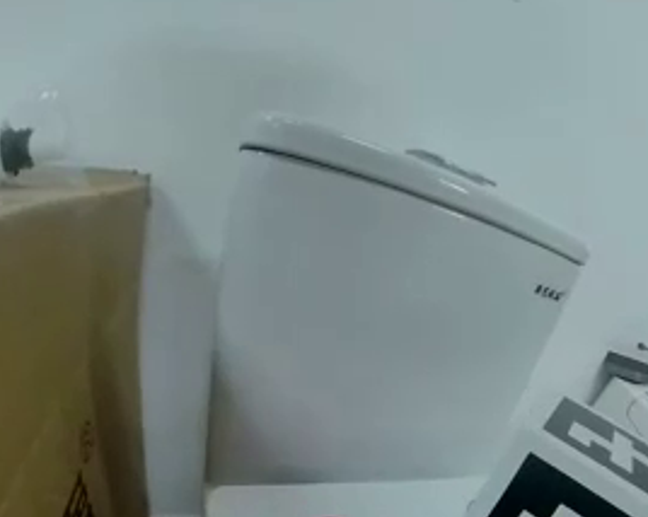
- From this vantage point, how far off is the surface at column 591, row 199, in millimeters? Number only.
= 591
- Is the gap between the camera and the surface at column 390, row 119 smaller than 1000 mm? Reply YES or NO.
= YES
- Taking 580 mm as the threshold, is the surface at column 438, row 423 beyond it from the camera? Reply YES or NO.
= NO
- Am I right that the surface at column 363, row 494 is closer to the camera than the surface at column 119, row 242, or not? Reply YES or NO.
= YES
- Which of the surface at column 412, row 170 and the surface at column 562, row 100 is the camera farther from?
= surface at column 562, row 100
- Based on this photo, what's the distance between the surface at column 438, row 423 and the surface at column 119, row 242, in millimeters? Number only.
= 372
